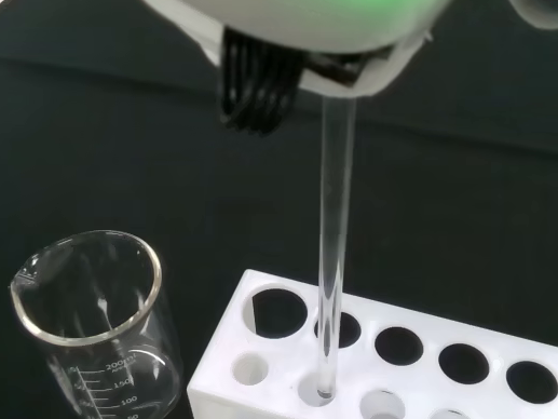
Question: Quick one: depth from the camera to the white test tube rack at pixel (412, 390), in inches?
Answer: ~10.8 in

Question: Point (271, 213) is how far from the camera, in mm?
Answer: ~471 mm

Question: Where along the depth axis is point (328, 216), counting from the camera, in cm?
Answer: ~19.0 cm

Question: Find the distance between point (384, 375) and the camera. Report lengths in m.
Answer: ~0.279 m

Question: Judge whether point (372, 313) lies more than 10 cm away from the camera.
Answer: Yes

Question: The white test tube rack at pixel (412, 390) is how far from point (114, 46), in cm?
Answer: ~47.6 cm

